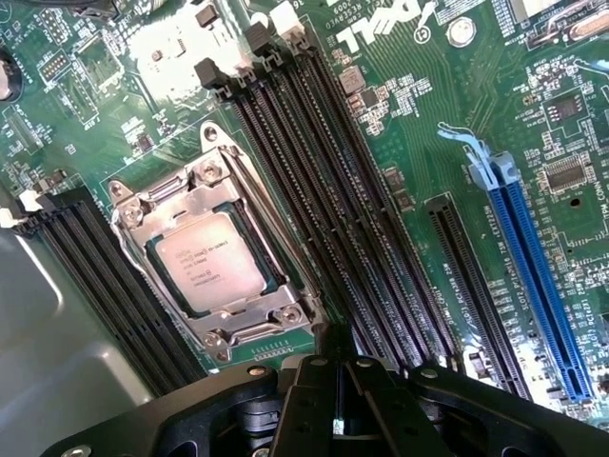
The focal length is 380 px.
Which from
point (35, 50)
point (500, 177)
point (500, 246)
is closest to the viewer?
point (500, 177)

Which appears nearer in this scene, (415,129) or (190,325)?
(415,129)

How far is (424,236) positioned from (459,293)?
2.8cm

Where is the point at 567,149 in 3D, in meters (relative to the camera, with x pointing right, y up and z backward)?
(0.085, 0.027, -0.119)

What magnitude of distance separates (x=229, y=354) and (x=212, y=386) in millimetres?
96

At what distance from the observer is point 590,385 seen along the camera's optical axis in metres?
0.137

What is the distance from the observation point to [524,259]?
0.409ft

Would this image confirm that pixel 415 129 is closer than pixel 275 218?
Yes

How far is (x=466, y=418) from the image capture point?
3.65 inches

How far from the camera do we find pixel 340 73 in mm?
127

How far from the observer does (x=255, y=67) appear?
12.6 cm

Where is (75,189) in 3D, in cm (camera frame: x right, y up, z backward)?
(-10.5, 2.0, -17.0)

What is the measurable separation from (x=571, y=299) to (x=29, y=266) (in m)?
0.245

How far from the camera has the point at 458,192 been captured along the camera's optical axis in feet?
0.437

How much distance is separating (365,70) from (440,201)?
51mm

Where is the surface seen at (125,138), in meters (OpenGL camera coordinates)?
(-0.077, 0.041, -0.160)

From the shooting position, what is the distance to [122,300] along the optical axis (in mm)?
191

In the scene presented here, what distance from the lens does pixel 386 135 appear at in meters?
0.132

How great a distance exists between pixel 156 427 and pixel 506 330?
13.1 cm

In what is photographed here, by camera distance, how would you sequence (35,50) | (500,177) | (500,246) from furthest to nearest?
(35,50), (500,246), (500,177)

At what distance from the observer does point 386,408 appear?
8.4cm

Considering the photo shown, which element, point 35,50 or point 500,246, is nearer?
point 500,246

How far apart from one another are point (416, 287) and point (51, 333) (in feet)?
0.587
